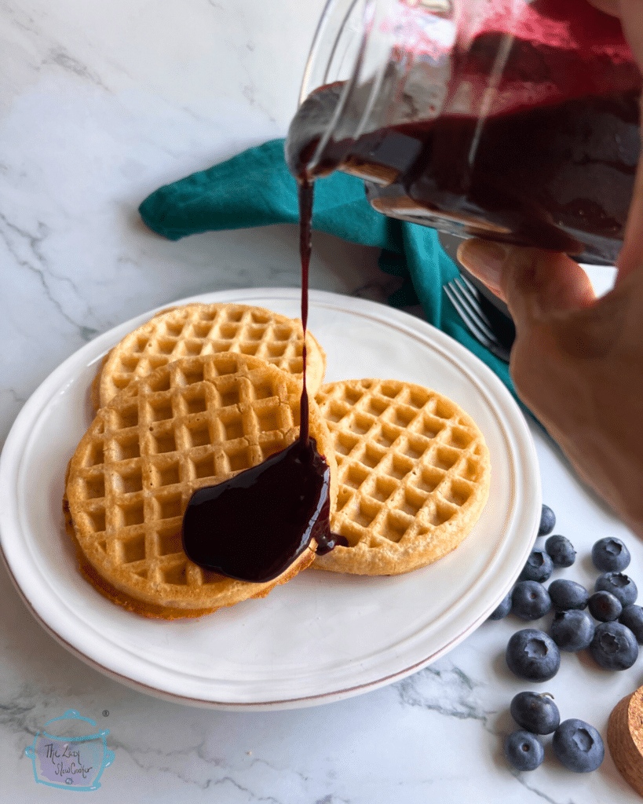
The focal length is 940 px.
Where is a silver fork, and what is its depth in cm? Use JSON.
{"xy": [474, 315], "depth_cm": 42.1}
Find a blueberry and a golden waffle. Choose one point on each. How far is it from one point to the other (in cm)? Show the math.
Blueberry: at (578, 746), depth ≈ 29.3 cm
Golden waffle: at (168, 470), depth ≈ 33.2 cm
Offset across the image ≈ 15.7 cm
Depth offset = 33.2 - 29.3 = 3.9 cm
Distance = √(offset across the image² + depth offset²) = √(15.7² + 3.9²) = 16.2 cm
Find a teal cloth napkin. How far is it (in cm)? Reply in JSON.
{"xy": [332, 213], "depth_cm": 42.3}
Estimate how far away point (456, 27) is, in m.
0.237
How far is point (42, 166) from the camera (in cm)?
44.1
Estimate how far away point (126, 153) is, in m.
0.451
